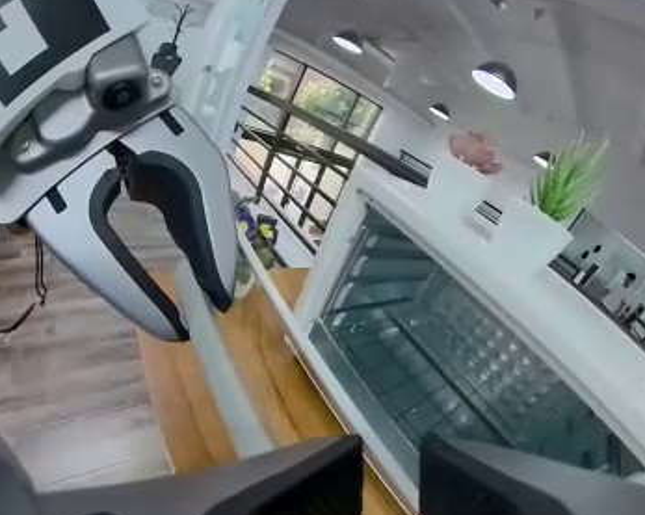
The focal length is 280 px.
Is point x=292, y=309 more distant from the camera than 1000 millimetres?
No.
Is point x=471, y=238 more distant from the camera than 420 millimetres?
No.
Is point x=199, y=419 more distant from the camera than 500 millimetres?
No.
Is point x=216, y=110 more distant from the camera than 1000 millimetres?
Yes.
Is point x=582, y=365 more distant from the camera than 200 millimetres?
No.
